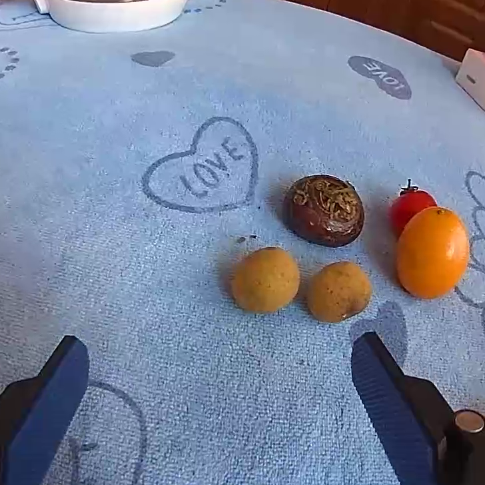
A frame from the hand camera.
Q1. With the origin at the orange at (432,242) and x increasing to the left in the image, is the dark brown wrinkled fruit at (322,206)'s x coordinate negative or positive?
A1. positive

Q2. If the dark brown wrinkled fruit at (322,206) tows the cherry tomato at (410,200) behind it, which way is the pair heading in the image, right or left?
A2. left

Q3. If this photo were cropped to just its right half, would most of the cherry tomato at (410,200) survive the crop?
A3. yes

